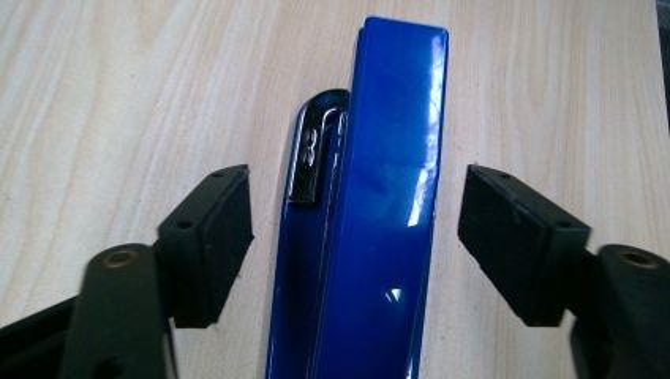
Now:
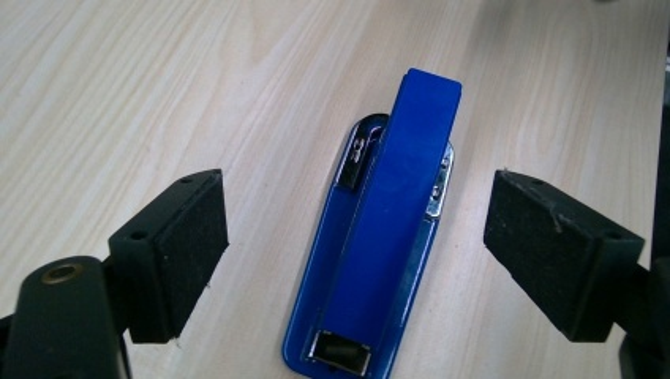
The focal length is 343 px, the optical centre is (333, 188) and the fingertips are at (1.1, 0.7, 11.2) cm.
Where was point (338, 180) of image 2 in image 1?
[292, 193]
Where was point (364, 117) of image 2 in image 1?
[311, 98]
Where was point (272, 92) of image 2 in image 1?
[179, 82]
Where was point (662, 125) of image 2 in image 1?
[662, 51]
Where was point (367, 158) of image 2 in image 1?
[325, 157]
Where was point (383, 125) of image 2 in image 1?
[339, 106]
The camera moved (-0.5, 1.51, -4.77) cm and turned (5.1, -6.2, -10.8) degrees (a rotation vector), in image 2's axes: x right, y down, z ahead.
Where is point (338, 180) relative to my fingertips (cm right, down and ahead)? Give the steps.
Same point in image 1: (292, 193)
Lens distortion: small
Without the rotation = (292, 193) rotated by (-5.1, 6.2, 10.8) degrees = (326, 219)
Disparity in y = 219 - 180 = 39 px
Pixels from centre = 219 - 188 = 31 px
Depth = (focal length * move down - pixels from centre * move ahead) / disparity = (343 * 1.51 - 31 * (-4.77)) / 39 = (517.93 - (-147.87)) / 39 = 665.8 / 39 = 17.1 cm
Right of the camera = (x - centre x) * depth / focal length = (338 - 333) * 17.1 / 343 = 0.2 cm
Down from the camera = (y - centre y) * depth / focal length = (180 - 188) * 17.1 / 343 = -0.4 cm
Offset = (right, down, depth) - fingertips = (0.2, -0.4, 17.1) - (1.1, 0.7, 11.2) = (-0.9, -1.1, 5.9) cm
Between the fingers? no
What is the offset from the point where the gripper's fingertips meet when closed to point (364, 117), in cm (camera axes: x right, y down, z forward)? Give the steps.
Same point in image 1: (311, 98)
Lens distortion: small
Without the rotation = (311, 98) rotated by (-5.1, 6.2, 10.8) degrees = (362, 131)
Disparity in y = 131 - 117 = 14 px
Pixels from centre = 131 - 188 = -57 px
Depth = (focal length * move down - pixels from centre * move ahead) / disparity = (343 * 1.51 - (-57) * (-4.77)) / 14 = (517.93 - 271.89) / 14 = 246.04 / 14 = 17.6 cm
Right of the camera = (x - centre x) * depth / focal length = (364 - 333) * 17.6 / 343 = 1.6 cm
Down from the camera = (y - centre y) * depth / focal length = (117 - 188) * 17.6 / 343 = -3.6 cm
Offset = (right, down, depth) - fingertips = (1.6, -3.6, 17.6) - (1.1, 0.7, 11.2) = (0.5, -4.3, 6.4) cm
Between the fingers? no
